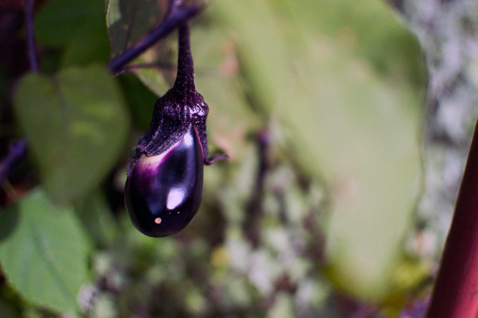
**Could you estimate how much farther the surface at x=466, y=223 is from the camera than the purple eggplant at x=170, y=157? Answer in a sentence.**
The gap is 1.5 inches.

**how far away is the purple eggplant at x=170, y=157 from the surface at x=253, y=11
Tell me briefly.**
approx 3.4 inches

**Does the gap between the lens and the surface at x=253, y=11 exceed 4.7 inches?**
Yes

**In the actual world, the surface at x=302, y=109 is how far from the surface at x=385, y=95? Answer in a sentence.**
I get 1.9 inches.

